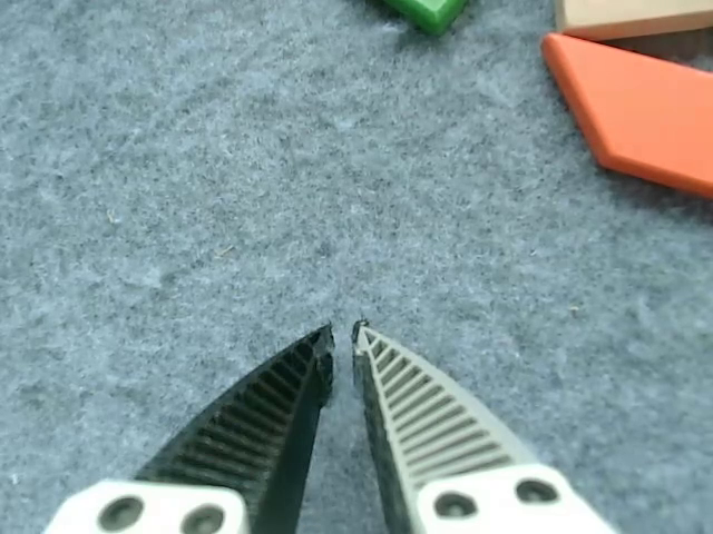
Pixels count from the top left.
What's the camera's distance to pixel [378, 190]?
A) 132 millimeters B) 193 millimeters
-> A)
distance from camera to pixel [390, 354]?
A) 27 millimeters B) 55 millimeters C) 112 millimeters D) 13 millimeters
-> C)
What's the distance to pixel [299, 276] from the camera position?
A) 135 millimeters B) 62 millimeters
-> A)
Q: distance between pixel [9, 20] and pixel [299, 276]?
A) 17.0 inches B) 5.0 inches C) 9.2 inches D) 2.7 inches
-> B)
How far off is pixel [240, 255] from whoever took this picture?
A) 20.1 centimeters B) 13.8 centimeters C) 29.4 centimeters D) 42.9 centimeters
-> B)
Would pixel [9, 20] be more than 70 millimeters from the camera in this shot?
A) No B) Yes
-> B)
